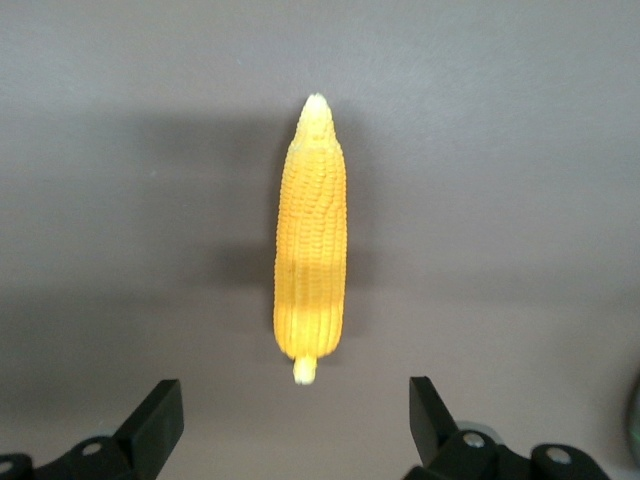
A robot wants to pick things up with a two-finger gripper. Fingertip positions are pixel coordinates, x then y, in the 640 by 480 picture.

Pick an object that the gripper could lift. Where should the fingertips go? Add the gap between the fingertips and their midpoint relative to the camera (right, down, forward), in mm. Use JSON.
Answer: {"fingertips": [[263, 244], [360, 250]], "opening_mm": 70, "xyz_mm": [-7, 4, 279]}

